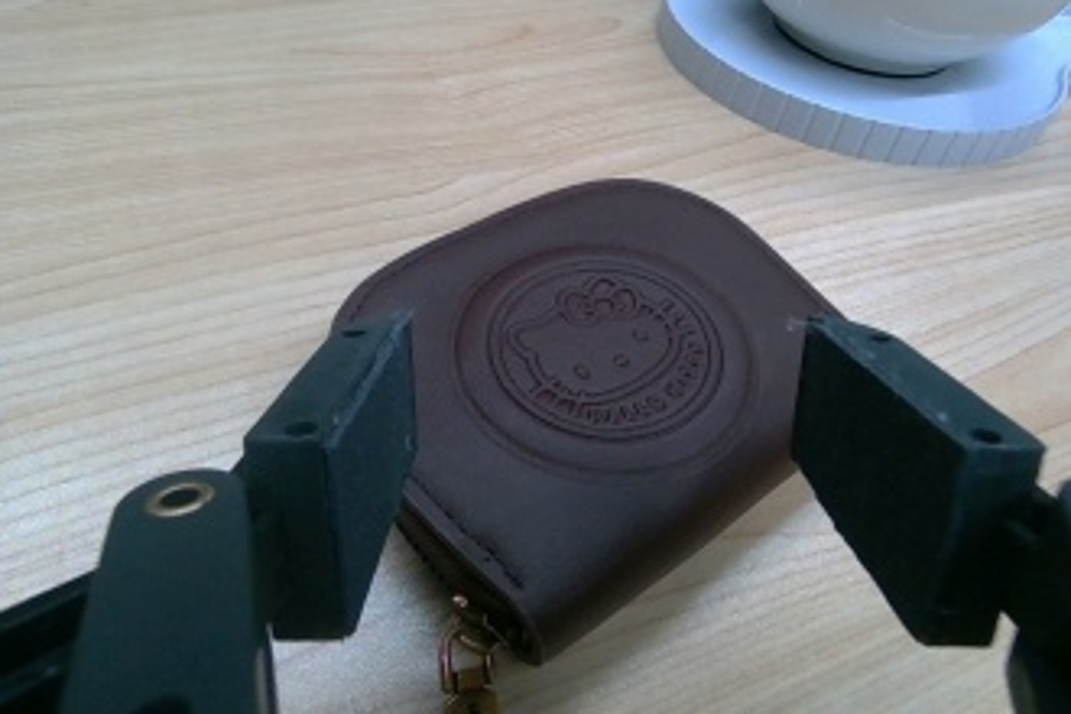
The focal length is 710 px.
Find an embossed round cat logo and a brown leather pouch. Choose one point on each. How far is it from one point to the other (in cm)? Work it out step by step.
Embossed round cat logo: at (602, 348), depth ≈ 14.6 cm
Brown leather pouch: at (608, 306), depth ≈ 15.3 cm
Gap in the image plane ≈ 0.9 cm
Depth gap = 15.3 - 14.6 = 0.7 cm
Total distance = sqrt(gap in the image plane^2 + depth gap^2) = sqrt(0.9^2 + 0.7^2) = 1.1 cm
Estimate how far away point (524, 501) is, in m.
0.12
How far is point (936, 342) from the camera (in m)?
0.20
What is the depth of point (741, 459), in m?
0.13
